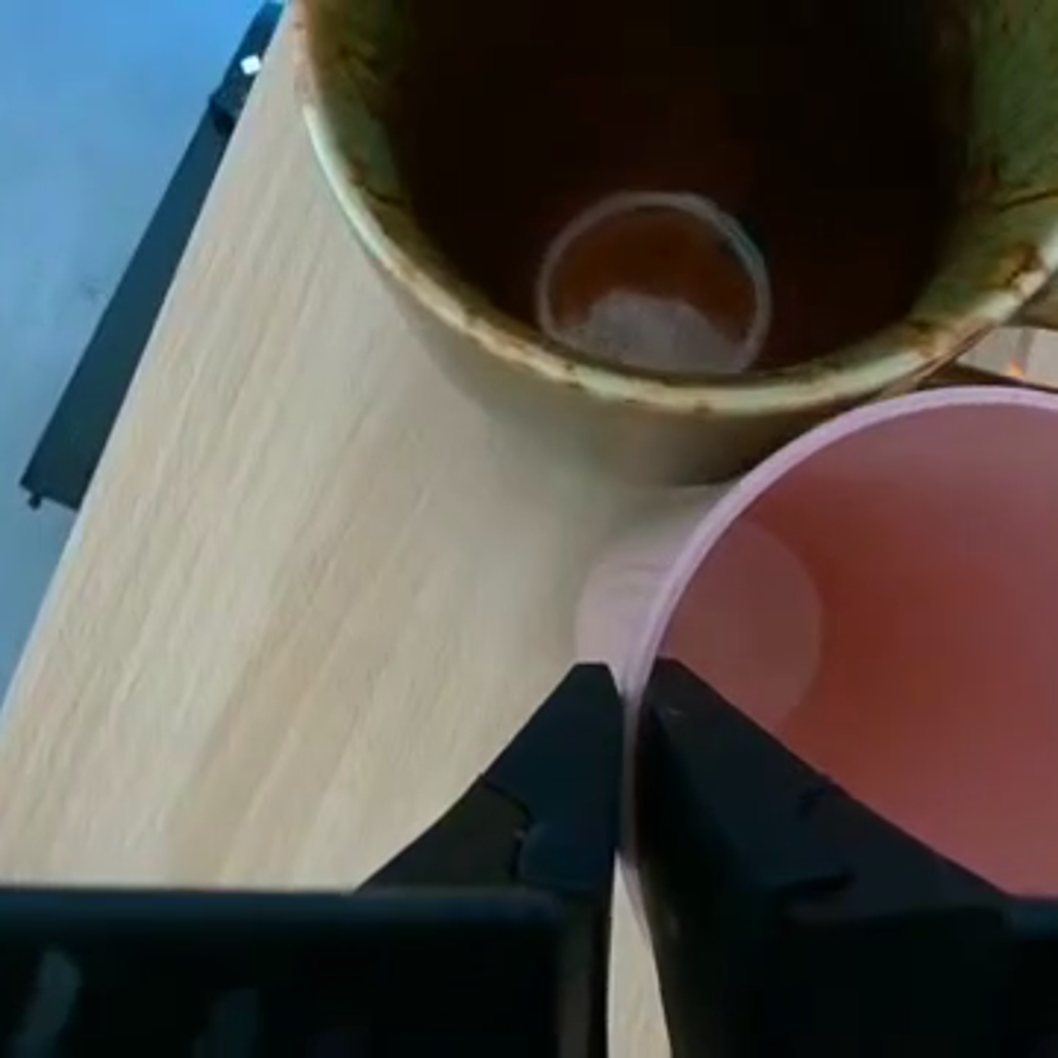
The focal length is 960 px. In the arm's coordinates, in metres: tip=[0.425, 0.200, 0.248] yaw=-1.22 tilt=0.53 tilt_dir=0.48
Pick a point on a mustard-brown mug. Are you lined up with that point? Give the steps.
Mustard-brown mug: at (709, 207)
Going straight down, the gripper lands at: (620, 704)
Error right in the picture ~ 0.023 m
Error up in the picture ~ 0.111 m
Picture right, in the arm's axes = (cos(yaw), sin(yaw)) = (cos(-1.22), sin(-1.22)) = (0.344, -0.939)
Picture up, in the arm's axes = (-sin(yaw), cos(yaw)) = (0.939, 0.344)
Move = error right * picture right + error up * picture up = 0.023 * (0.344, -0.939) + 0.111 * (0.939, 0.344) = (0.112, 0.017) m
New position = tip + move = (0.425, 0.200) + (0.112, 0.017) = (0.537, 0.217) m
Distance to move = sqrt(0.112**2 + 0.017**2) = 0.113 m
Lined up (within 0.02 m)? 0.113 >= 0.02, so no
